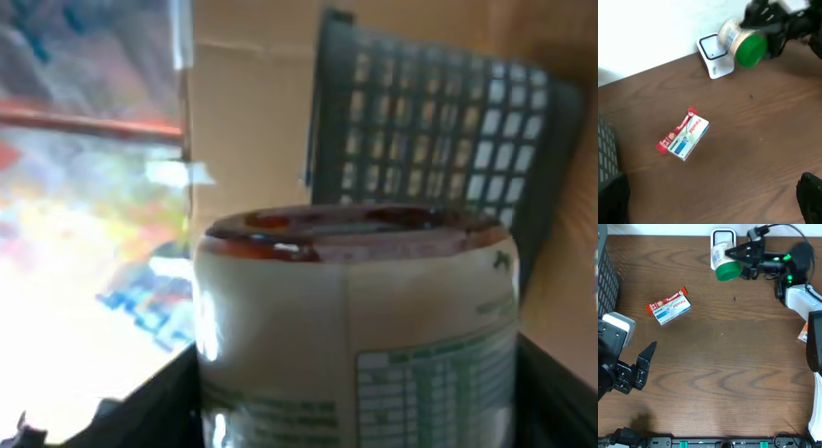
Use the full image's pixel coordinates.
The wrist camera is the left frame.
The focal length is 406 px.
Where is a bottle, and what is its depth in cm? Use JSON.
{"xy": [353, 325], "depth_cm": 6.1}
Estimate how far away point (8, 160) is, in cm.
93.3
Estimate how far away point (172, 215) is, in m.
0.970
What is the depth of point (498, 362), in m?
0.072
